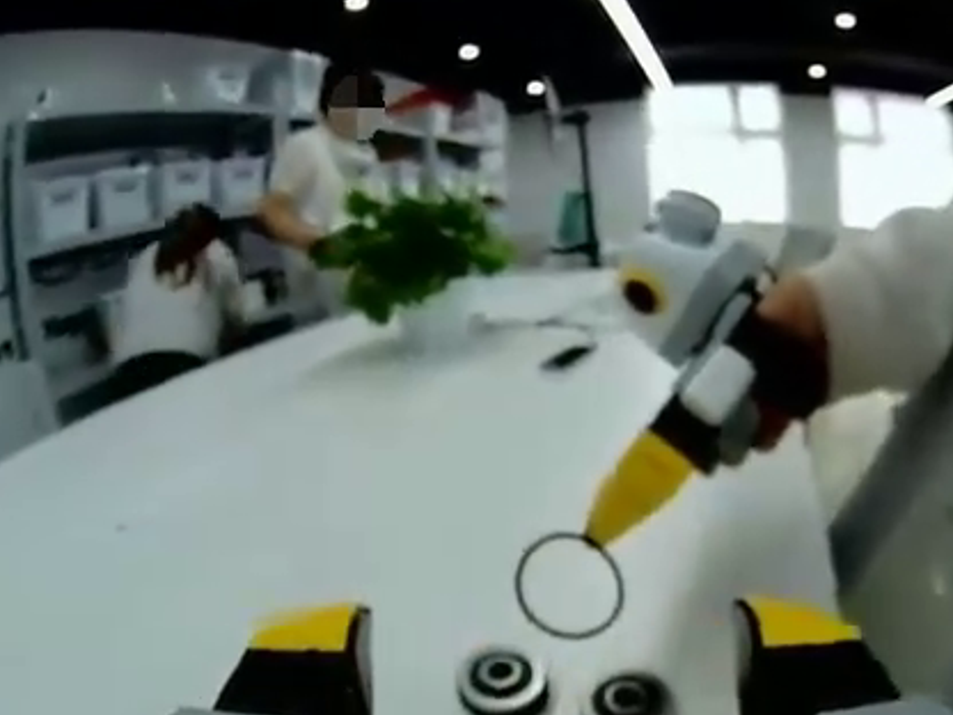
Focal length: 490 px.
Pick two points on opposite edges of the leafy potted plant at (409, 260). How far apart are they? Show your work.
Real span ≈ 25.9 cm
Edges: (373, 321), (448, 197)
Span in the image = √((448 - 373)² + (321 - 197)²) = 145 px
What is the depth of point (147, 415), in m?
0.64
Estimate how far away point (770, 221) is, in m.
4.52
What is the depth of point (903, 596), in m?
0.23
